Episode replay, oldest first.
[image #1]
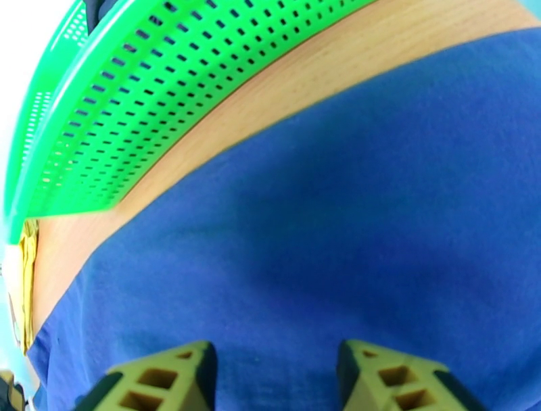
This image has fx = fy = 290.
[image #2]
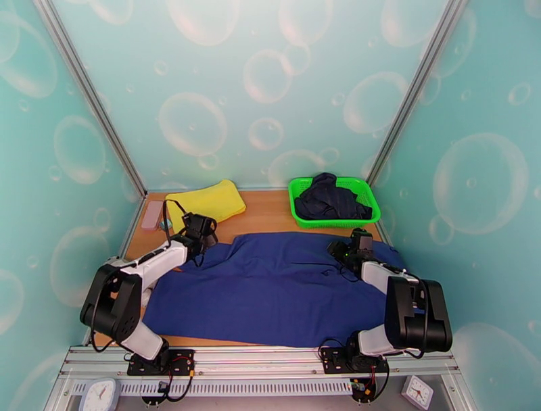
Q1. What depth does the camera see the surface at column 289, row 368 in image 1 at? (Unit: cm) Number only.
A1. 11.6

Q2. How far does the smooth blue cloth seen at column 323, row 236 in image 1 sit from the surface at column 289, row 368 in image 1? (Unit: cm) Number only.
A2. 6.3

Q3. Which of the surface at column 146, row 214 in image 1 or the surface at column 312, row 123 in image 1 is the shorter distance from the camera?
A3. surface at column 312, row 123 in image 1

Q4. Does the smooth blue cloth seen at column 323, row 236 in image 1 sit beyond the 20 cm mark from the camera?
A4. no

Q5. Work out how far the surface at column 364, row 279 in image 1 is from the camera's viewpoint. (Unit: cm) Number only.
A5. 10.9

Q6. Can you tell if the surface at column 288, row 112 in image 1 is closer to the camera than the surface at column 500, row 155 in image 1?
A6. no

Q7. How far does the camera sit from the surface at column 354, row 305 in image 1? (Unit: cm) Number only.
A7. 10.9

